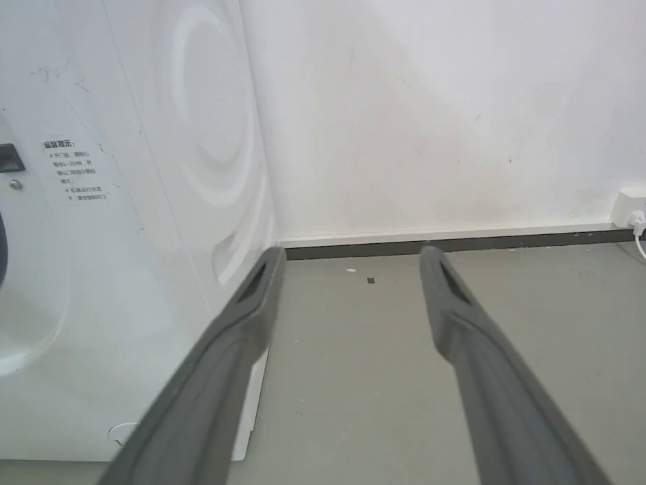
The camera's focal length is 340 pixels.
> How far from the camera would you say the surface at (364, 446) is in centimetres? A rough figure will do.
Approx. 53 cm.
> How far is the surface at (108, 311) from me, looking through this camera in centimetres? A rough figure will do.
Approx. 33 cm.
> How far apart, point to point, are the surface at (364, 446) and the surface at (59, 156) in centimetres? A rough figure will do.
Approx. 53 cm.
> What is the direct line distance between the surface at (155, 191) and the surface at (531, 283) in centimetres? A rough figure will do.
Approx. 81 cm.
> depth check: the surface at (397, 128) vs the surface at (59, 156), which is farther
The surface at (397, 128).
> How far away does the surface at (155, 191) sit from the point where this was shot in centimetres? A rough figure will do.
Approx. 30 cm.
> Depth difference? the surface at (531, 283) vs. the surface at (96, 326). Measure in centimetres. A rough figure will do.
Approx. 43 cm.
